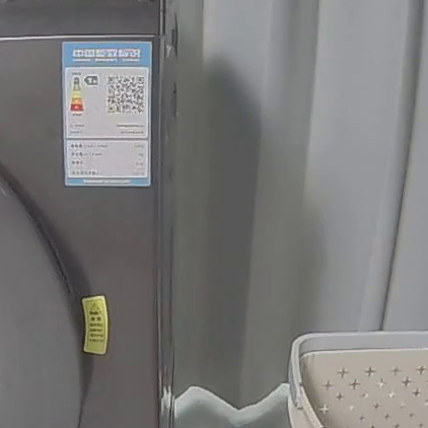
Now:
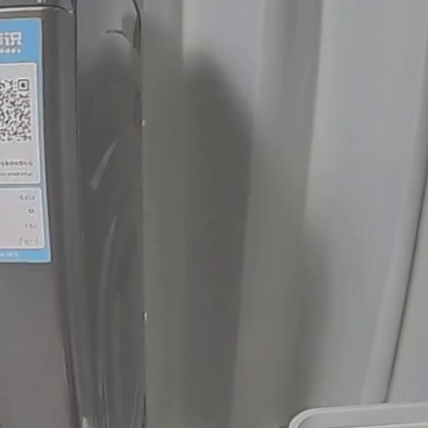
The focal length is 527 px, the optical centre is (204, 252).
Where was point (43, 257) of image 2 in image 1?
[146, 187]
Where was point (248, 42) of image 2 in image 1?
[258, 43]
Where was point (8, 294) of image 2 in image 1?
[122, 207]
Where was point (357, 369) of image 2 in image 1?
[350, 321]
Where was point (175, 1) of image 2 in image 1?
[198, 12]
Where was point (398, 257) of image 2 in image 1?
[381, 227]
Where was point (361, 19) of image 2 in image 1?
[350, 31]
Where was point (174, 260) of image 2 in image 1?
[195, 230]
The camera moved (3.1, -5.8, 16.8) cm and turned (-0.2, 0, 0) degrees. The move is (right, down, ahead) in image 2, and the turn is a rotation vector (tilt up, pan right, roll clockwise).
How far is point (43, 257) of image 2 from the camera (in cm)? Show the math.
In image 1: (146, 187)
Lens distortion: small
Without the rotation = (146, 187) rotated by (0.2, 0, 0) degrees = (146, 185)
Disparity in x = 146 − 43 = 103 px
Pixels from centre = 146 − 204 = -58 px
Depth = (focal length × move right − pixels from centre × move ahead) / disparity = (527 × 3.1 − (-58) × 16.8) / 103 = (1633.7 − (-974.4)) / 103 = 2608.1 / 103 = 25.3 cm
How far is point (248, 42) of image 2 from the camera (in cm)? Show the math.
In image 1: (258, 43)
Lens distortion: too large to triangulate
Depth ≈ 71.3 cm
